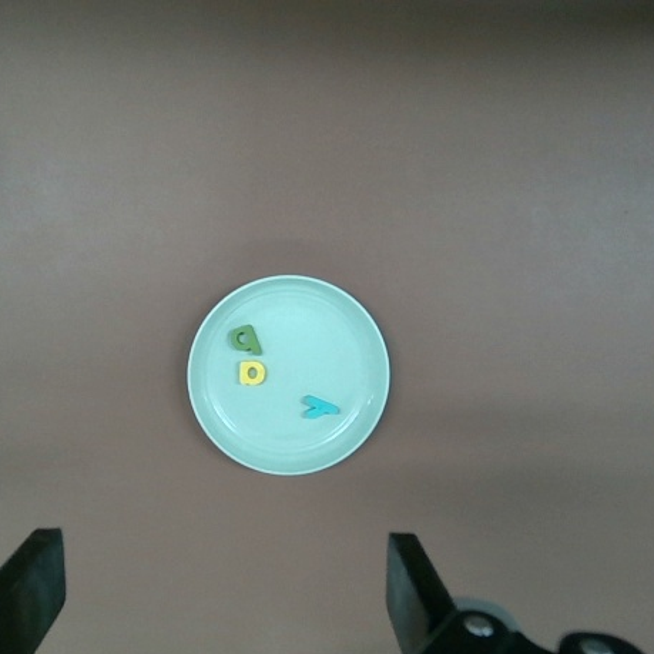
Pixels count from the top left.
The fingertips would draw even with the green plate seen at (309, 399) after a forward move of 39.5 cm.
The lateral correction needed for the green plate is to the right.
